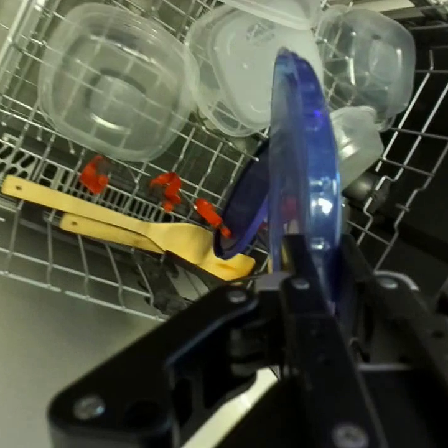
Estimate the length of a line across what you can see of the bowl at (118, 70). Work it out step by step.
True span ≈ 16.8 cm
Edges: (45, 52), (188, 114)
Apparent span = √((188 - 45)² + (114 - 52)²) = 156 px
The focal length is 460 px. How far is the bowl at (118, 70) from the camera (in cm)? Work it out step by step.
Distance from the camera = focal length × true span / apparent span = 460 × 16.8 / 156 = 49.5 cm
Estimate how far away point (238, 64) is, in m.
0.534
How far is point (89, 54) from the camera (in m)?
0.494
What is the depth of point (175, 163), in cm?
65.7
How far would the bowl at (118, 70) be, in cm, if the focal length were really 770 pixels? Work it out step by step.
Distance from the camera = focal length × true span / apparent span = 770 × 16.8 / 156 = 82.9 cm
